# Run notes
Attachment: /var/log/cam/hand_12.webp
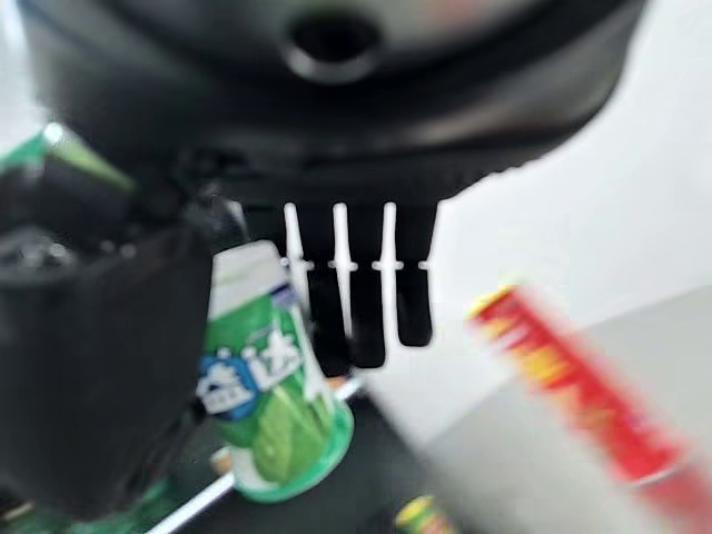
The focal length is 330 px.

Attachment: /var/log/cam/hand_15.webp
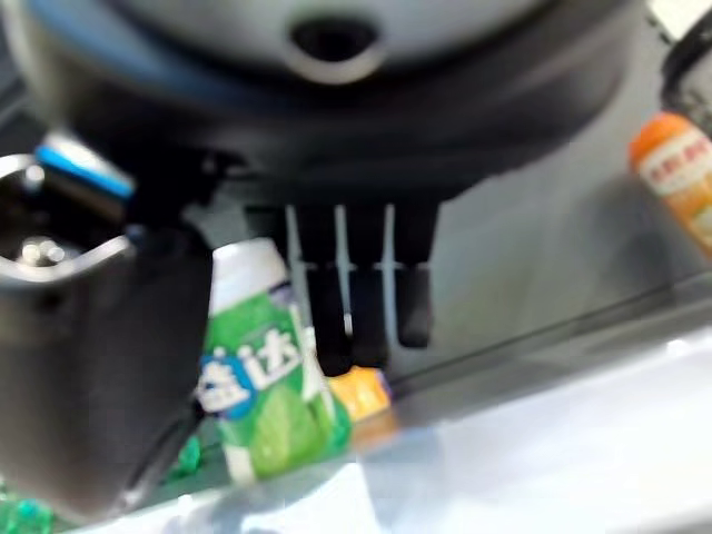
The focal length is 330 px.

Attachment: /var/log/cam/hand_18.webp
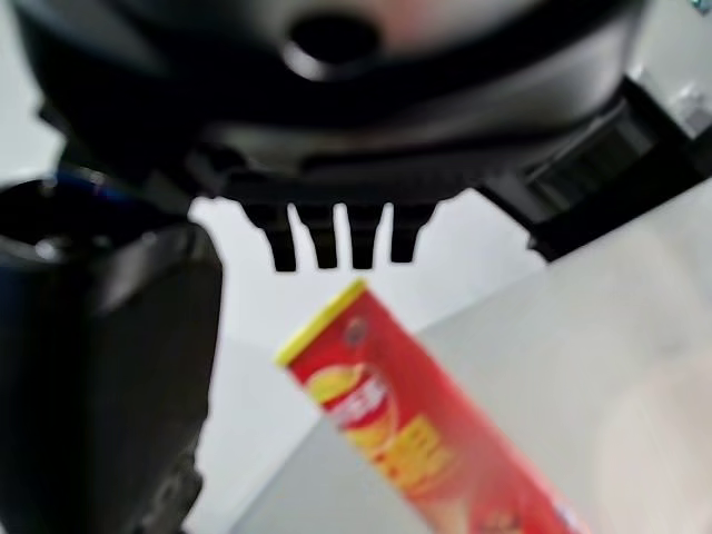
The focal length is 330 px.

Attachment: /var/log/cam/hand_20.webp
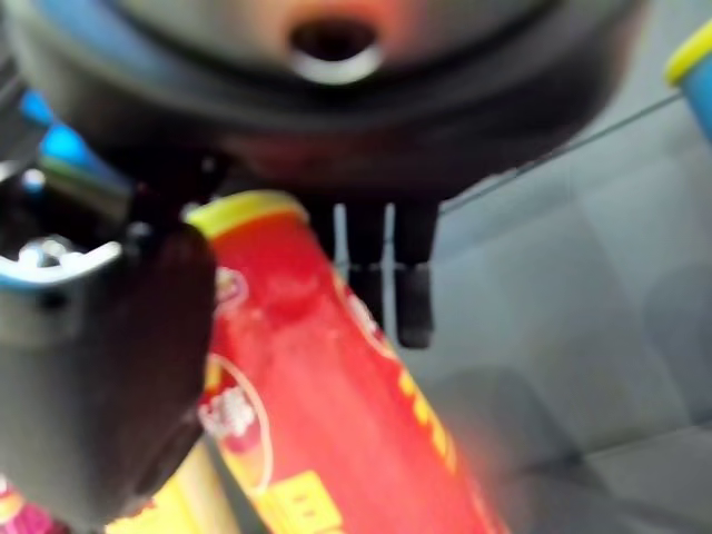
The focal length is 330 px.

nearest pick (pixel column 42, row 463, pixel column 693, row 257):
pixel column 42, row 463
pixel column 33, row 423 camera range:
0.059 m
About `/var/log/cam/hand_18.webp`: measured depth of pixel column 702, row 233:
0.299 m
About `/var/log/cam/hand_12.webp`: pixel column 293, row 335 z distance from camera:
0.091 m
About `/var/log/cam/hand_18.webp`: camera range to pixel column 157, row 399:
0.066 m
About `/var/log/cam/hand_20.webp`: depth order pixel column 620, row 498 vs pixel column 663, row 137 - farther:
pixel column 663, row 137
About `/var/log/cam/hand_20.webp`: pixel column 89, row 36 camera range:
0.043 m
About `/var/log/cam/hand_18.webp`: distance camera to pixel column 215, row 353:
0.077 m
